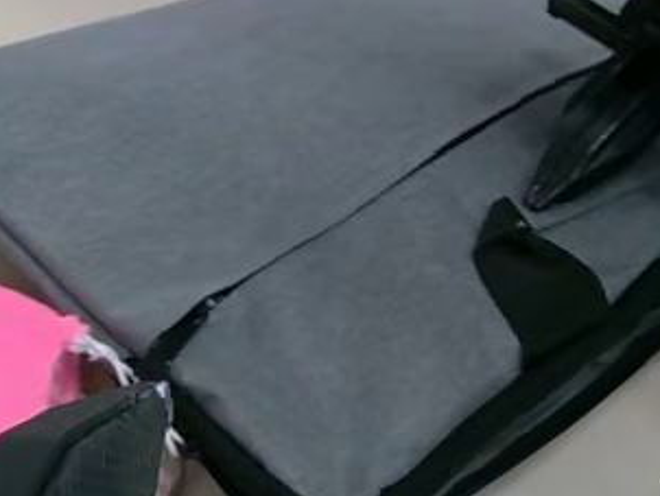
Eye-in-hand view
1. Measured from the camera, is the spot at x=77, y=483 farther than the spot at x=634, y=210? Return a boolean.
False
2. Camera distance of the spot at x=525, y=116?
0.359 metres.
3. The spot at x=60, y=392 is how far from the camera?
0.240 metres.
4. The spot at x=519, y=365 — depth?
0.259 metres.
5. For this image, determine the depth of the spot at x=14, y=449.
0.076 metres.
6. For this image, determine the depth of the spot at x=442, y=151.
0.336 metres.
